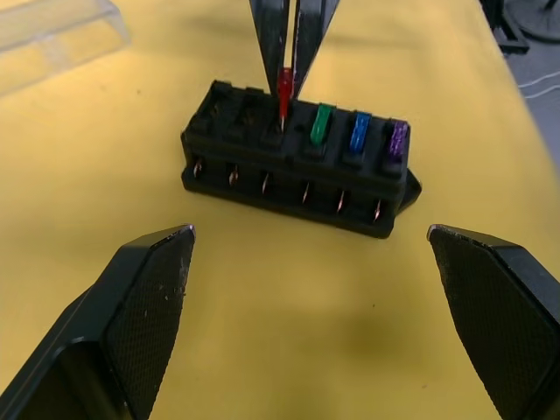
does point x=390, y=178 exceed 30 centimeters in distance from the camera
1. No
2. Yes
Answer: 1.
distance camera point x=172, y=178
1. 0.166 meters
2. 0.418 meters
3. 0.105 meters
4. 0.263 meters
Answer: 1.
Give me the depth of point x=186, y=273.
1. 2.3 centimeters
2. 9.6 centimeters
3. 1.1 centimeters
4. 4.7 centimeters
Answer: 2.
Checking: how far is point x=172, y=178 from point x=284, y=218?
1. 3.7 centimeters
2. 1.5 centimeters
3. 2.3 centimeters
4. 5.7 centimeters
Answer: 4.
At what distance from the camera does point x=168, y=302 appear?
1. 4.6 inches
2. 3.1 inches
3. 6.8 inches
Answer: 2.
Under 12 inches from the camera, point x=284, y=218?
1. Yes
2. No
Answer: 1.
